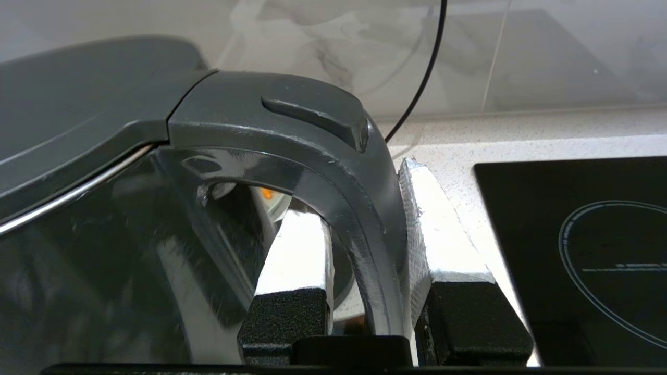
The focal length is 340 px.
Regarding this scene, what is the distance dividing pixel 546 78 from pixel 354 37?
0.27 m

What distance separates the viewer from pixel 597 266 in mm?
363

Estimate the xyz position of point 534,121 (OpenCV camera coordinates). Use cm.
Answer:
(30.0, -10.5, 50.3)

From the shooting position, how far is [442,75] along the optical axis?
46.0cm

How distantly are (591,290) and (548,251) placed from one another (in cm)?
5.5

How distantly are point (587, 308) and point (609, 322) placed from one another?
20mm

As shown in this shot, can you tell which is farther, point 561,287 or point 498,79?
point 498,79

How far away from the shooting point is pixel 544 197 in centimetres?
43.8

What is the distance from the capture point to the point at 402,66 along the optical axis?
0.45 meters

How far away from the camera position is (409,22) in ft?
1.35

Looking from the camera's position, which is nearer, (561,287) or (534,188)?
(561,287)

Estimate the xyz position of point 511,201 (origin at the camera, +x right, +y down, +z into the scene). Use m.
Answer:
(0.232, 0.013, 0.441)

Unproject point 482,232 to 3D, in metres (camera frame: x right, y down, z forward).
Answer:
(0.182, 0.050, 0.415)

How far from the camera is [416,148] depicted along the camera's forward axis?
0.53 meters

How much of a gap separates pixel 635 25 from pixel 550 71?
0.319 feet

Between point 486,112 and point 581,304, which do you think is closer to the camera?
point 581,304

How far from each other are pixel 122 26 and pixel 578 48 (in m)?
0.58

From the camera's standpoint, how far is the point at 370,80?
46.3cm

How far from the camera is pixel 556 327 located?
326mm

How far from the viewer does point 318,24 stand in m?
0.41

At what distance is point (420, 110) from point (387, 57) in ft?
0.32
